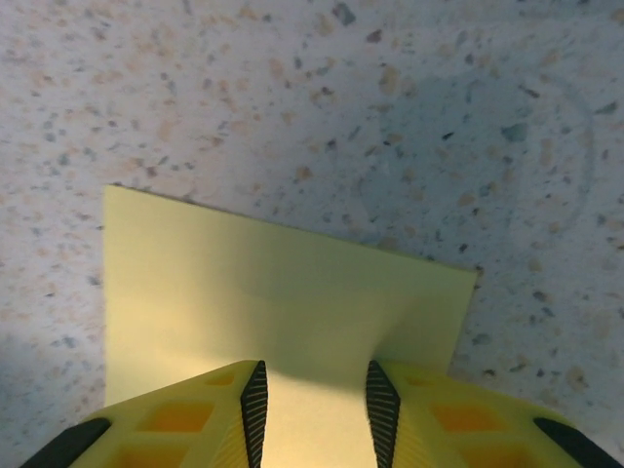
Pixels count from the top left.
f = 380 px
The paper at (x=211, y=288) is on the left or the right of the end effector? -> I'd say left.
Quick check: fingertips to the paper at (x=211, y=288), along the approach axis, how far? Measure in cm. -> Close to 1.5 centimetres.
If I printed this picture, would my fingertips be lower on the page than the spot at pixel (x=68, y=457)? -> No.
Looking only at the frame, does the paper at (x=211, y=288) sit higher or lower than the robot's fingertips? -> The paper at (x=211, y=288) is higher in the frame.
